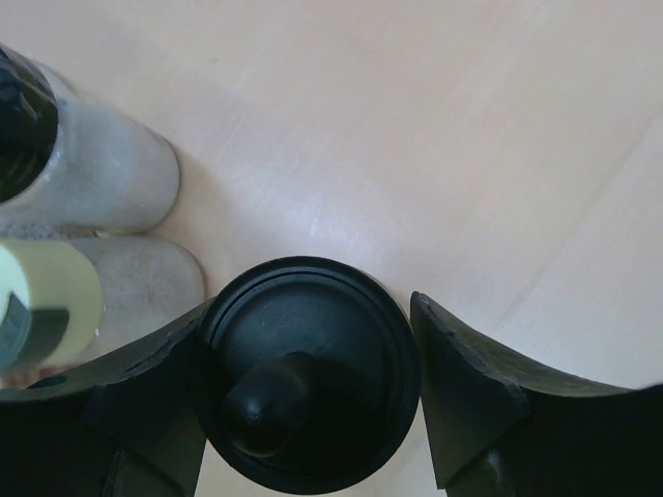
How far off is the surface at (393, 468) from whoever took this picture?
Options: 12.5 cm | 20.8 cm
20.8 cm
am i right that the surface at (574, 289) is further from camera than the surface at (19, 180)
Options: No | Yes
Yes
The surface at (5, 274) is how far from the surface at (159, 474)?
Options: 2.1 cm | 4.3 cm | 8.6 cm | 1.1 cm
8.6 cm
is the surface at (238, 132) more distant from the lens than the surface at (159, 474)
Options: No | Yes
Yes
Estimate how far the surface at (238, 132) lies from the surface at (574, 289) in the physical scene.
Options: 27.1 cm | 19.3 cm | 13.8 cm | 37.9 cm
19.3 cm
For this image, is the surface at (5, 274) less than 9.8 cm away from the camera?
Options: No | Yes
No
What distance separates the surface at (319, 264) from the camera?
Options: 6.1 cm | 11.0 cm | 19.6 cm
11.0 cm
